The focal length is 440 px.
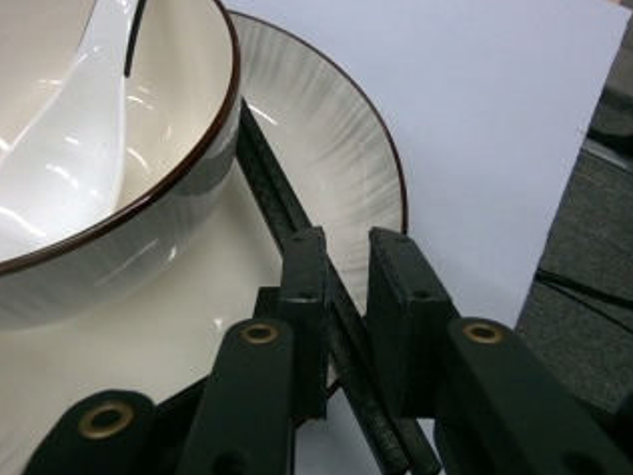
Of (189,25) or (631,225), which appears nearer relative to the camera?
(189,25)

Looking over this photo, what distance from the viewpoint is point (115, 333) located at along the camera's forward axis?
13.4 centimetres

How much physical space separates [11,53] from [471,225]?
0.551 ft

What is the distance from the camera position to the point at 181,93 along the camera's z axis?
5.07 inches

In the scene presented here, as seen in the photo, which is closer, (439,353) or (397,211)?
(439,353)

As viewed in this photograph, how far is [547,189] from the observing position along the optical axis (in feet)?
0.60

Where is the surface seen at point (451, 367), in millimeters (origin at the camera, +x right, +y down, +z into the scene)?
(21, 20, 67)

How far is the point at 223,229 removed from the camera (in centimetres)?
15.6

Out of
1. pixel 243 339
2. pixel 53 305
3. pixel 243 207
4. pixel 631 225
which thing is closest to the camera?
pixel 243 339

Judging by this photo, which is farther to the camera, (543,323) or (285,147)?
(543,323)

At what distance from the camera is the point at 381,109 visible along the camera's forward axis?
19.6 centimetres

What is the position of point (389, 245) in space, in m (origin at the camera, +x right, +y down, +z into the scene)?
(0.016, 0.002, 0.094)

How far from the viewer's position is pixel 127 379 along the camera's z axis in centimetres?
12.7

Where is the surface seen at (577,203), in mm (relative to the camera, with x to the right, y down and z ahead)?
(591, -77, 990)

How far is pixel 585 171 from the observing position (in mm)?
1042

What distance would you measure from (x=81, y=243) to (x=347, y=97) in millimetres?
112

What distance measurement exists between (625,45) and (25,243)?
165.5 cm

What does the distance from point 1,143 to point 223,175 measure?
8.1 cm

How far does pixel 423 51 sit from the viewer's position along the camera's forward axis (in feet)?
0.72

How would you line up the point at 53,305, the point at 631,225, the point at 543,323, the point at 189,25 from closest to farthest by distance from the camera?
the point at 53,305 < the point at 189,25 < the point at 543,323 < the point at 631,225

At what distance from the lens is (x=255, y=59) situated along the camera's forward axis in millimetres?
175

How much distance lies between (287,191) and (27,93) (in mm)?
88

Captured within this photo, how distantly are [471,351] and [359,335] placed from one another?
3.6cm
